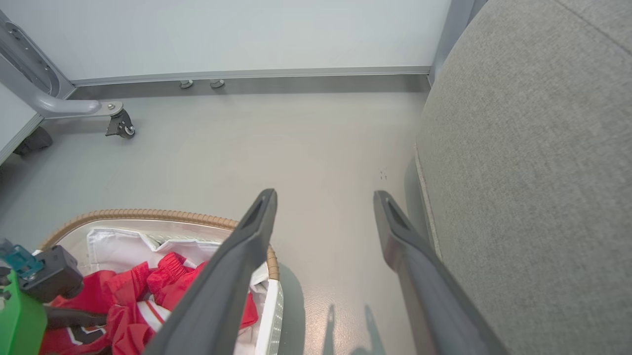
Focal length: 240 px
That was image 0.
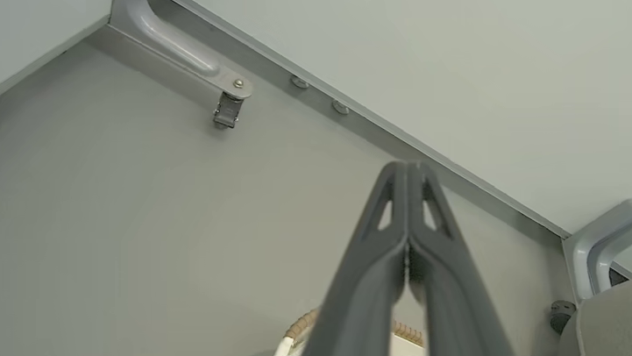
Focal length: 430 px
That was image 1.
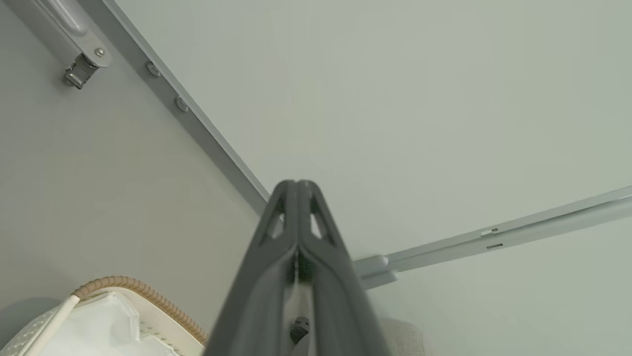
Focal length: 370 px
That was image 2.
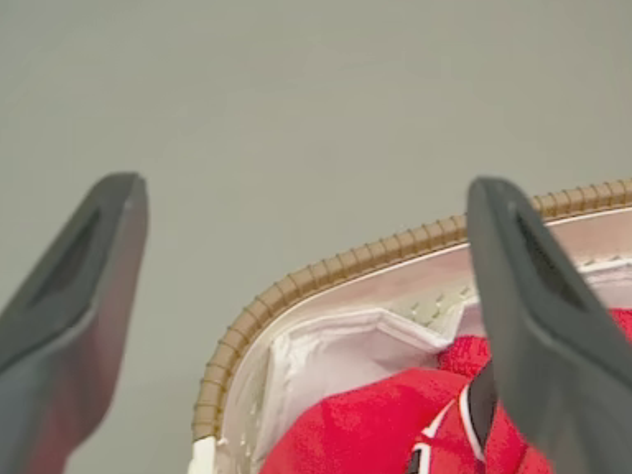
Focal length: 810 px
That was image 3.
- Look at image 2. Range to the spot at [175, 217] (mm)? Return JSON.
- {"answer_mm": 719}
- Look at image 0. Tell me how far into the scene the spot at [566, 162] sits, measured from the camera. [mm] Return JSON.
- {"answer_mm": 130}
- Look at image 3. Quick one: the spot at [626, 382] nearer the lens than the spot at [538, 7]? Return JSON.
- {"answer": true}
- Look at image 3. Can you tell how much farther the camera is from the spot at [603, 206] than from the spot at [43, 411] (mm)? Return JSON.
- {"answer_mm": 297}
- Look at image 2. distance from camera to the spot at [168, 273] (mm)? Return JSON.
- {"answer_mm": 645}
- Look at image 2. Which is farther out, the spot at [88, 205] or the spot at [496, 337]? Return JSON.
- {"answer": "spot at [496, 337]"}
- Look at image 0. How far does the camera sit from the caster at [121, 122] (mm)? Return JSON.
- {"answer_mm": 576}
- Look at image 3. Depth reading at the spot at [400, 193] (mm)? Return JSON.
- {"answer_mm": 554}
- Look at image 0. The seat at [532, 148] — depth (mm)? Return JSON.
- {"answer_mm": 150}
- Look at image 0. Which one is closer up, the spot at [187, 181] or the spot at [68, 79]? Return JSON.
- {"answer": "spot at [187, 181]"}
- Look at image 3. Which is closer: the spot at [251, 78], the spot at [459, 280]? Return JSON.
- {"answer": "spot at [459, 280]"}
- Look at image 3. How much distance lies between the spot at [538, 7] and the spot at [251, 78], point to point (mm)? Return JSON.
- {"answer_mm": 244}
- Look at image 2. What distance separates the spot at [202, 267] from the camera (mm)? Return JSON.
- {"answer_mm": 729}
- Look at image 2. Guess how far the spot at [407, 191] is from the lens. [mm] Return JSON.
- {"answer_mm": 835}
